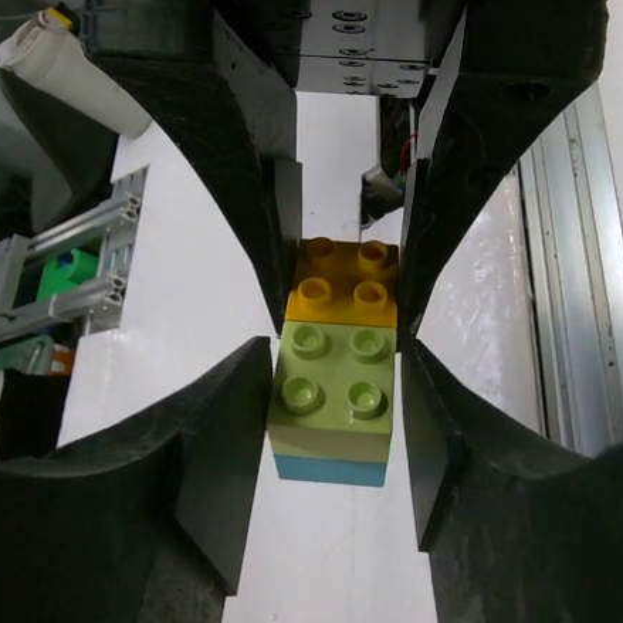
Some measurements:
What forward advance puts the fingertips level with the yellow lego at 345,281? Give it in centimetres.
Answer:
2.4 cm.
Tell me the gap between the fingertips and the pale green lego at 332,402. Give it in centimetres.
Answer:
1.5 cm.
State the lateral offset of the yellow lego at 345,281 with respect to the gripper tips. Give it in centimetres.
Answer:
Right: 0.3 cm.
